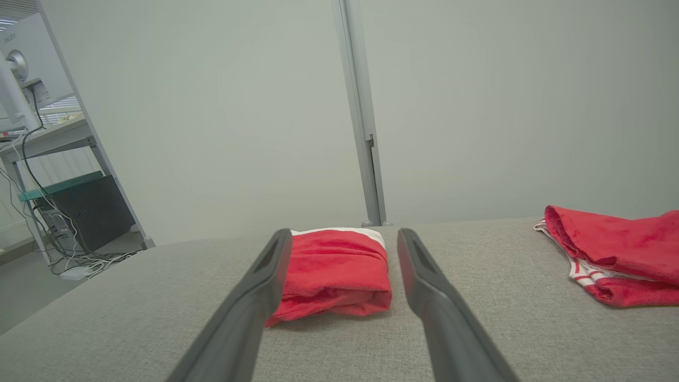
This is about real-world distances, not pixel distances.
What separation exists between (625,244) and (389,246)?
10.91 inches

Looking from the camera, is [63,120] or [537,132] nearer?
[537,132]

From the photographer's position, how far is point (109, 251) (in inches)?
67.07

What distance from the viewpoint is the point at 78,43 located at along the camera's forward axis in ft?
2.67

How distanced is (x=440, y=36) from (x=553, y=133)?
1.153 feet

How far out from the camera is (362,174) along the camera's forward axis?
789 millimetres

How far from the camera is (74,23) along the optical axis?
2.592 ft

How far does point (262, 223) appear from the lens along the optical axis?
3.089 ft

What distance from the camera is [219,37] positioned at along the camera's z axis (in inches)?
28.27

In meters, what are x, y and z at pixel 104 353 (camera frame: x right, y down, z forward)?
(-0.282, 0.169, 0.301)

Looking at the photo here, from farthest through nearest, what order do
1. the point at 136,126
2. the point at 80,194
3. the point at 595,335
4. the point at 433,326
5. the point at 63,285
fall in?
1. the point at 80,194
2. the point at 63,285
3. the point at 136,126
4. the point at 595,335
5. the point at 433,326

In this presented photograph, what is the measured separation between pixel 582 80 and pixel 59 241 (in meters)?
2.64

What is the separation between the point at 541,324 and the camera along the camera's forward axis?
0.23 metres

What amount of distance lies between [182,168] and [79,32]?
538 millimetres

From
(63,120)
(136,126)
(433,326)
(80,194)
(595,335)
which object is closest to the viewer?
(433,326)

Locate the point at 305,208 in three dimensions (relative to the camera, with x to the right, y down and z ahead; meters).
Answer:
(-0.115, -0.013, 0.877)

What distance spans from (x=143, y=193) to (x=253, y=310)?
120.7 cm

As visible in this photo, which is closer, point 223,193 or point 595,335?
point 595,335

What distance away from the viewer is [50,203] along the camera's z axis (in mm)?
1511

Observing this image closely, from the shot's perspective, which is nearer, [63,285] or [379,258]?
[379,258]

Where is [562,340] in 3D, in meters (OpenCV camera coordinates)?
(0.187, 0.108, 0.212)

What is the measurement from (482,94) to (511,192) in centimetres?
26.3

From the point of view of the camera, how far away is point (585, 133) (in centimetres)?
59.1
